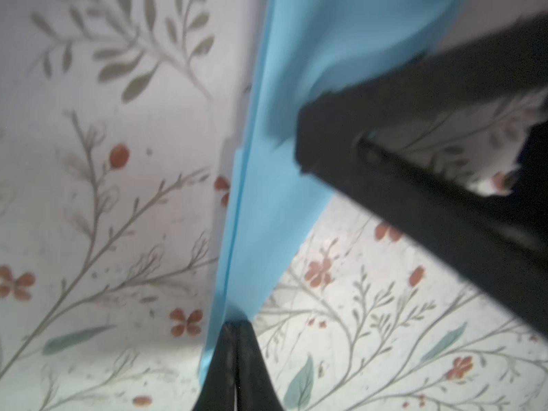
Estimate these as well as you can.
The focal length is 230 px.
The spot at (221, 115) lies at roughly 7 centimeters from the camera.
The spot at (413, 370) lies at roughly 13 centimeters from the camera.
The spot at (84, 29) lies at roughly 6 centimeters from the camera.
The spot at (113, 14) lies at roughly 6 centimeters from the camera.
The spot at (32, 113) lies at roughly 6 centimeters from the camera.
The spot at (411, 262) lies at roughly 11 centimeters from the camera.
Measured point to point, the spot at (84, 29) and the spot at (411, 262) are 14 centimeters apart.
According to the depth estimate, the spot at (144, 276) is 8 centimeters from the camera.
